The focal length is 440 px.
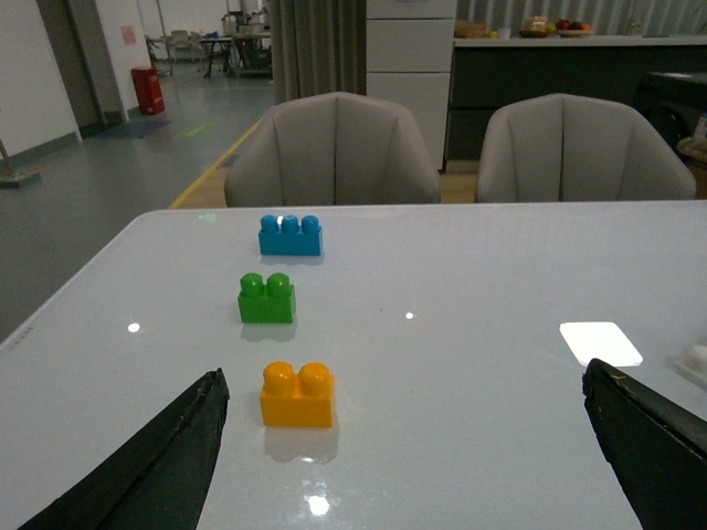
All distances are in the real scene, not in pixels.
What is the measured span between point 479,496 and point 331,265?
397 millimetres

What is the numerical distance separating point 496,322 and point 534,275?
0.471 feet

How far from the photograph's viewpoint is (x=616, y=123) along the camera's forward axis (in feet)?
3.291

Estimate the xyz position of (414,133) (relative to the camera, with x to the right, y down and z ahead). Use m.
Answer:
(0.140, -0.314, 1.001)

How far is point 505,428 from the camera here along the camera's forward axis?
403mm

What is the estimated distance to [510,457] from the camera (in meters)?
0.377

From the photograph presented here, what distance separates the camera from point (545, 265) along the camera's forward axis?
0.667m

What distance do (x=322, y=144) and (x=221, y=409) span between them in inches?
38.12

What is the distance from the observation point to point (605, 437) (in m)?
0.093

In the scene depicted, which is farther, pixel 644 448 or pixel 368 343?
pixel 368 343

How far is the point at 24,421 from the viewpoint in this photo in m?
0.426

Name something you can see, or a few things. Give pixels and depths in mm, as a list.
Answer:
- yellow block (296, 394): 385 mm

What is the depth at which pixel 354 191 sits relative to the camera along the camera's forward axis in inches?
40.91

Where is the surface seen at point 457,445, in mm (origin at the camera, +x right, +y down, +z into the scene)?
(93, 154, 389)

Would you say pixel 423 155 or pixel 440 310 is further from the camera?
pixel 423 155

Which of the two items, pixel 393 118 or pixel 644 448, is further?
pixel 393 118

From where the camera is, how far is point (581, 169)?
1.026m

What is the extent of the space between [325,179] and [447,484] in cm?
79.2
